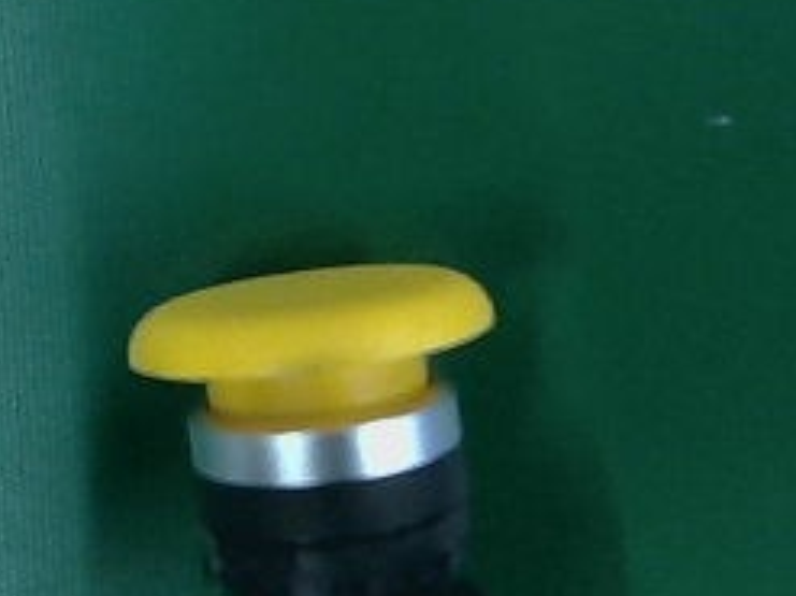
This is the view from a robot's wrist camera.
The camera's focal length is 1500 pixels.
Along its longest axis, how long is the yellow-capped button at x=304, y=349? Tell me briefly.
Estimated 0.040m.
